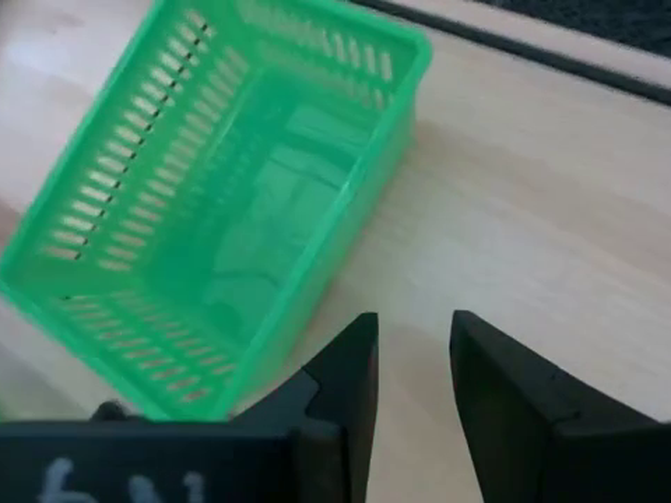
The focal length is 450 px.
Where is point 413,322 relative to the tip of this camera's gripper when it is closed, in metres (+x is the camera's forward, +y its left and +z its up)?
(0.081, -0.014, -0.011)

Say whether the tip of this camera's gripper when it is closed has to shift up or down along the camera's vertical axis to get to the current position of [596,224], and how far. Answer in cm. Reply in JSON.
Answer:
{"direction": "up", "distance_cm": 3.0}

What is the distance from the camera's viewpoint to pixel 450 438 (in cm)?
17.5

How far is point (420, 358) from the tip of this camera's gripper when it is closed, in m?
0.08

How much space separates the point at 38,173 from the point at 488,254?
0.31 m

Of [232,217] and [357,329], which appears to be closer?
[357,329]

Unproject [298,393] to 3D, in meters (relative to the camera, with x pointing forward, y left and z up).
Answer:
(0.065, 0.005, -0.020)

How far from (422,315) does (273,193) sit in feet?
0.30

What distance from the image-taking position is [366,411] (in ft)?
0.24

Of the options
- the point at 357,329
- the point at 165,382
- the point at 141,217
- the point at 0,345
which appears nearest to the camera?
the point at 357,329

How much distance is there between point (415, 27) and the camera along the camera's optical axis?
223 millimetres

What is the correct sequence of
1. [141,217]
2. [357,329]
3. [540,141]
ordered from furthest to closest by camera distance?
[141,217] > [540,141] > [357,329]

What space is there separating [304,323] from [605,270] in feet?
0.41

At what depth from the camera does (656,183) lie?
0.17 m

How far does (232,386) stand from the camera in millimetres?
143

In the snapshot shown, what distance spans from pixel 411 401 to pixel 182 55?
0.591ft

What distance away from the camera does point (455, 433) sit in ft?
0.57

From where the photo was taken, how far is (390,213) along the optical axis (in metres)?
0.20

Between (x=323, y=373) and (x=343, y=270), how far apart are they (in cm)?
13.4

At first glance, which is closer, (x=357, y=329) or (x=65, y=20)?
(x=357, y=329)

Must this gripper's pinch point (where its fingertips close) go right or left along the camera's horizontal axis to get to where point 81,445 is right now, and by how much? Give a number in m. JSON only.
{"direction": "left", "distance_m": 0.038}

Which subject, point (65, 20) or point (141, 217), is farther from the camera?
point (65, 20)

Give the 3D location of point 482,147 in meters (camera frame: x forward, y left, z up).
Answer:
(0.193, -0.065, 0.046)

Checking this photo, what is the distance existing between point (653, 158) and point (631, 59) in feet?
0.21

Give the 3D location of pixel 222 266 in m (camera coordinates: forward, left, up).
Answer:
(0.221, 0.053, -0.007)

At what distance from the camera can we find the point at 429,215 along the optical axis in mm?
196

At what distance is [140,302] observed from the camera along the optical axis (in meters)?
0.22
